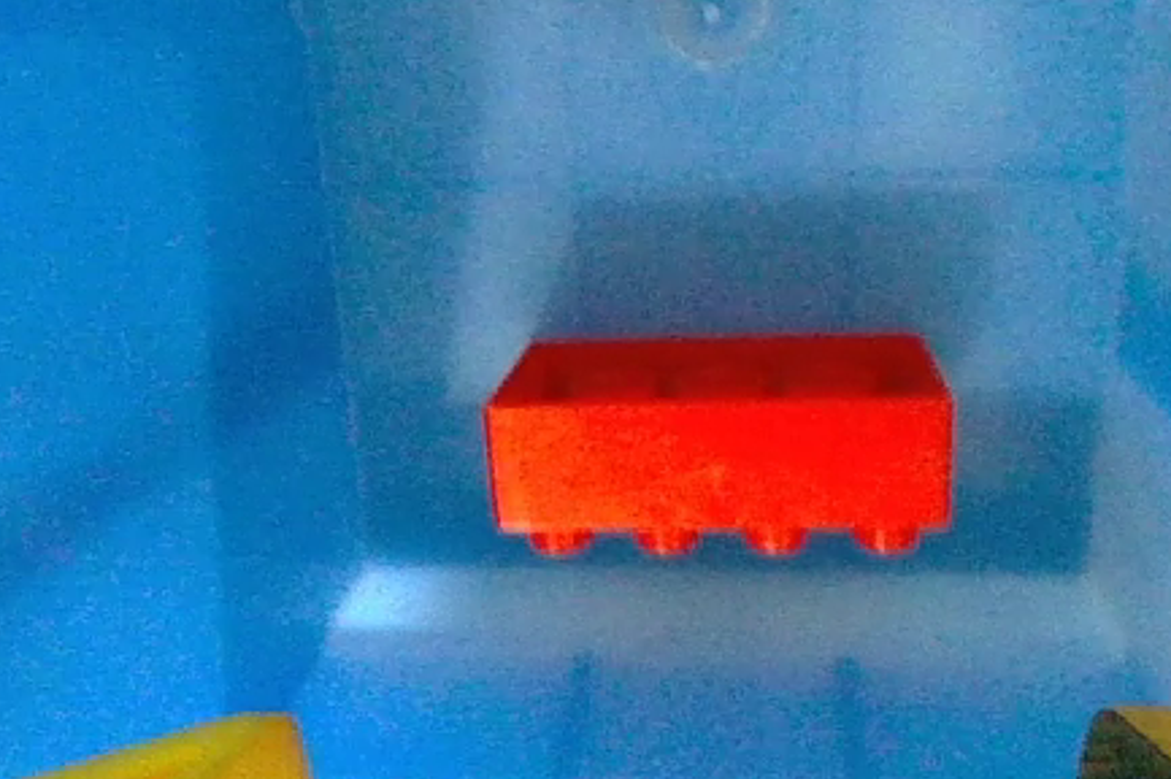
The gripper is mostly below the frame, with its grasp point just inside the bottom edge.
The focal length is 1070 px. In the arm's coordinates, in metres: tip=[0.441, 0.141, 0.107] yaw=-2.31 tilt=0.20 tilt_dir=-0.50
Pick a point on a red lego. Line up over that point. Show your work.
Red lego: at (720, 442)
Where the gripper would land: (714, 510)
Error right in the picture ≈ 0.000 m
Error up in the picture ≈ 0.010 m
Picture right, in the arm's axes = (cos(yaw), sin(yaw)) = (cos(-2.31), sin(-2.31)) = (-0.674, -0.739)
Picture up, in the arm's axes = (-sin(yaw), cos(yaw)) = (0.739, -0.674)
Move = error right × picture right + error up × picture up = 0.000 × (-0.674, -0.739) + 0.010 × (0.739, -0.674) = (0.007, -0.007) m
Goal = tip + move = (0.441, 0.141) + (0.007, -0.007) = (0.448, 0.134) m
Length of the move = √(0.007² + (-0.007)²) = 0.010 m
Lined up before moving (within 0.02 m)? 0.010 < 0.02, so yes
